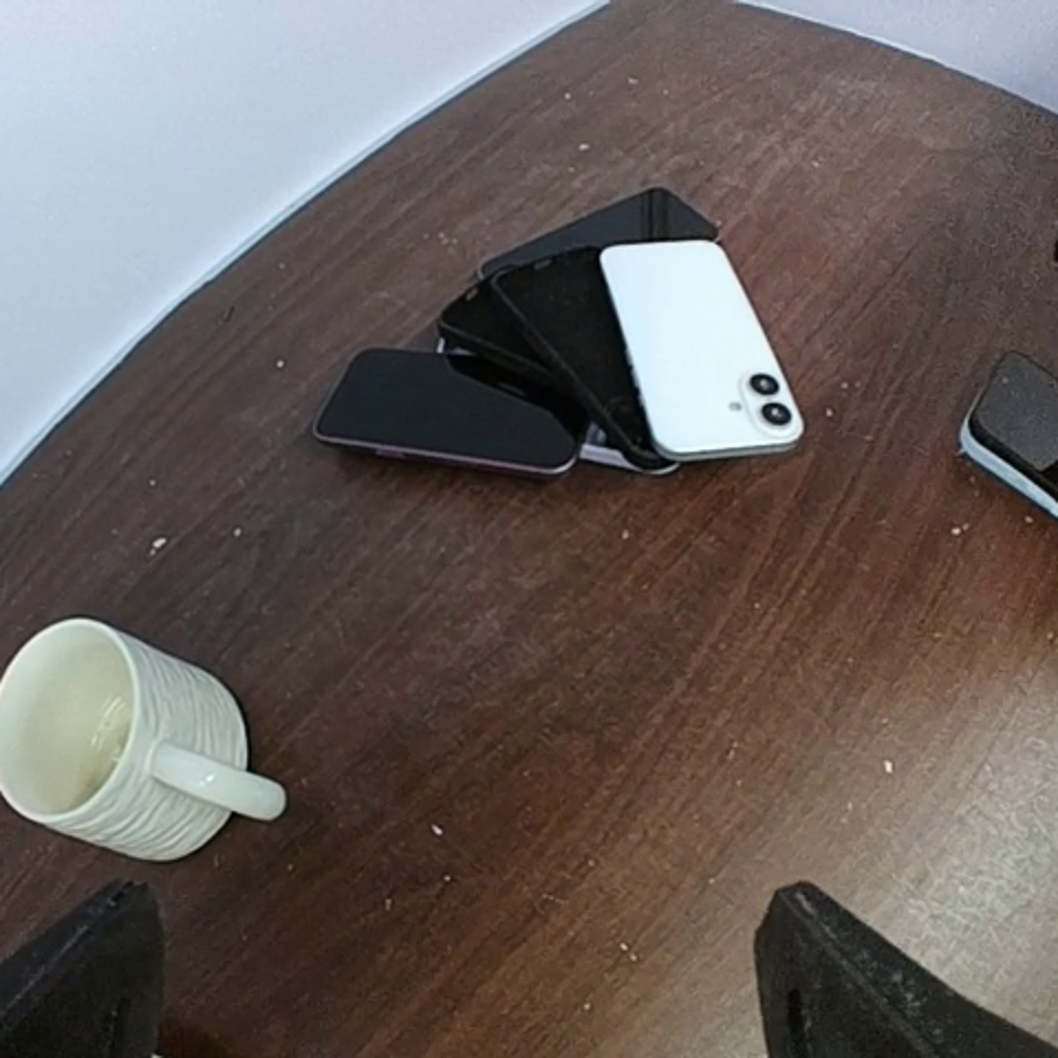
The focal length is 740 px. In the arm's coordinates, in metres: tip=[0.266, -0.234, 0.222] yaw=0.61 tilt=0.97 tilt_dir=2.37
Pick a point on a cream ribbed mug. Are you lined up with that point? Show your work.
Cream ribbed mug: at (128, 776)
Spot straight below the gripper: (593, 934)
Gap right in the picture ≈ -0.169 m
Gap up in the picture ≈ 0.052 m
Picture right, in the arm's axes = (cos(yaw), sin(yaw)) = (cos(0.61), sin(0.61)) = (0.820, 0.573)
Picture up, in the arm's axes = (-sin(yaw), cos(yaw)) = (-0.573, 0.820)
Move = gap right · picture right + gap up · picture up = -0.169 · (0.820, 0.573) + 0.052 · (-0.573, 0.820) = (-0.168, -0.054) m
New position = tip + move = (0.266, -0.234) + (-0.168, -0.054) = (0.098, -0.288) m
Length of the move = √((-0.168)² + (-0.054)²) = 0.176 m
Lined up (within 0.02 m)? 0.176 ≥ 0.02, so no
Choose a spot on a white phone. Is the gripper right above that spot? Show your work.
White phone: at (715, 395)
Spot straight below the gripper: (593, 934)
Gap right in the picture ≈ 0.075 m
Gap up in the picture ≈ 0.217 m
Picture right, in the arm's axes = (cos(yaw), sin(yaw)) = (cos(0.61), sin(0.61)) = (0.820, 0.573)
Picture up, in the arm's axes = (-sin(yaw), cos(yaw)) = (-0.573, 0.820)
Move = gap right · picture right + gap up · picture up = 0.075 · (0.820, 0.573) + 0.217 · (-0.573, 0.820) = (-0.063, 0.221) m
New position = tip + move = (0.266, -0.234) + (-0.063, 0.221) = (0.203, -0.013) m
Length of the move = √((-0.063)² + 0.221²) = 0.230 m
Lined up (within 0.02 m)? 0.230 ≥ 0.02, so no
